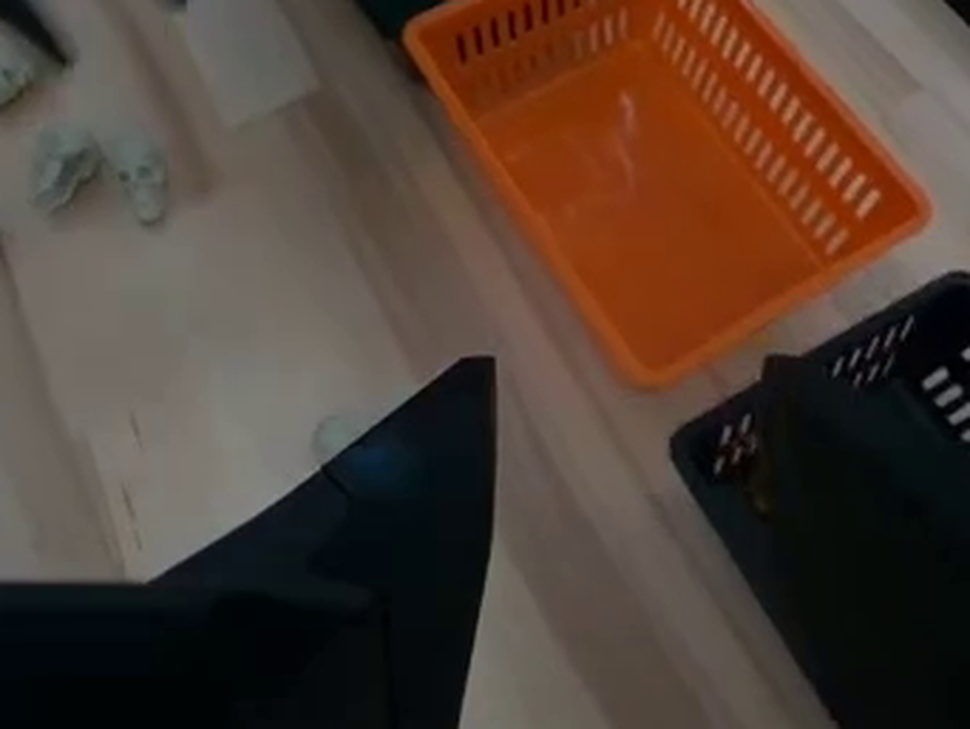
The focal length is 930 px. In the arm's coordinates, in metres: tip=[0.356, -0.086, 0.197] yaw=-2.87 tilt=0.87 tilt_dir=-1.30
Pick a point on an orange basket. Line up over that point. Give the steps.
Orange basket: pixel (701, 185)
Going straight down, the gripper lands at: (566, 616)
Offset right in the picture ≈ 0.054 m
Offset up in the picture ≈ 0.154 m
Picture right, in the arm's axes = (cos(yaw), sin(yaw)) = (cos(-2.87), sin(-2.87)) = (-0.963, -0.268)
Picture up, in the arm's axes = (-sin(yaw), cos(yaw)) = (0.268, -0.963)
Move = offset right × picture right + offset up × picture up = 0.054 × (-0.963, -0.268) + 0.154 × (0.268, -0.963) = (-0.011, -0.163) m
Target = tip + move = (0.356, -0.086) + (-0.011, -0.163) = (0.345, -0.249) m
Distance to move = √((-0.011)² + (-0.163)²) = 0.163 m
Lined up before moving (within 0.02 m)? 0.163 ≥ 0.02, so no
